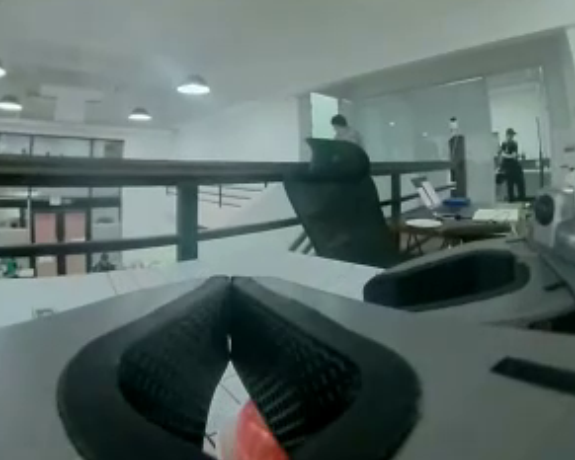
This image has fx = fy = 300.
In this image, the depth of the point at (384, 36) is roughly 3.11 m.
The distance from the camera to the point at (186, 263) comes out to 0.77 m.
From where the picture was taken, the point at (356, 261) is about 1.09 m away.
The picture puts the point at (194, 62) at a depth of 5.07 m.
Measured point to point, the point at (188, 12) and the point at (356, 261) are 4.38 m apart.
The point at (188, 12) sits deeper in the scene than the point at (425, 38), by 0.59 m.
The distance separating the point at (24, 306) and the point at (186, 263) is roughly 0.41 m.
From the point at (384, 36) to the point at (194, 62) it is 3.82 m.
